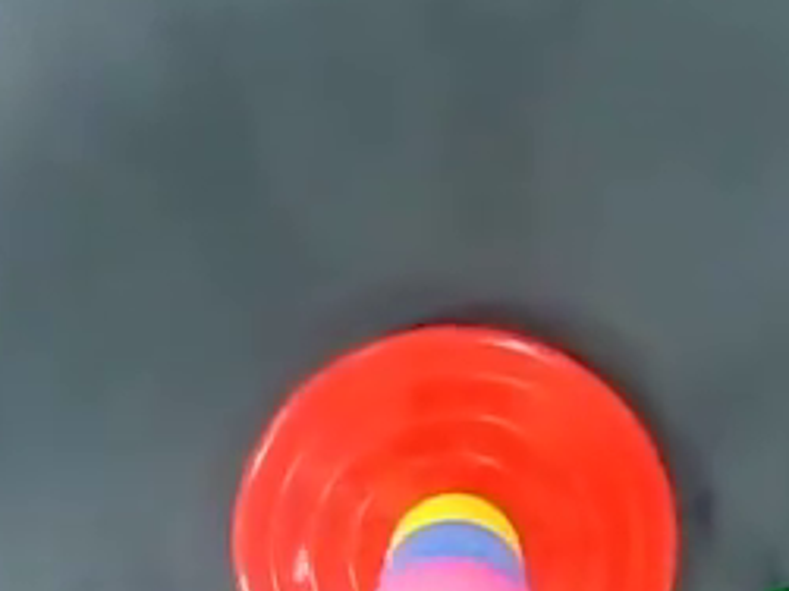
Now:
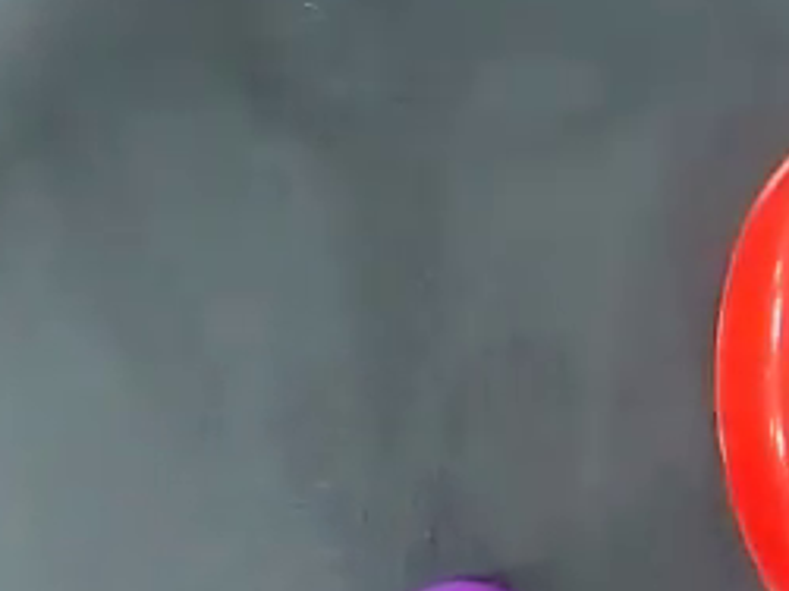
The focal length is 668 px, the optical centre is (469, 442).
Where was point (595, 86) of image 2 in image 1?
[154, 420]
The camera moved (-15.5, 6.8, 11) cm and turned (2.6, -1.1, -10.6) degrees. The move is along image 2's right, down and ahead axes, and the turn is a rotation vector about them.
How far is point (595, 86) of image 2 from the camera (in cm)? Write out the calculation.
Same point in image 1: (154, 420)
Lens distortion: too large to triangulate
Depth ≈ 14.8 cm
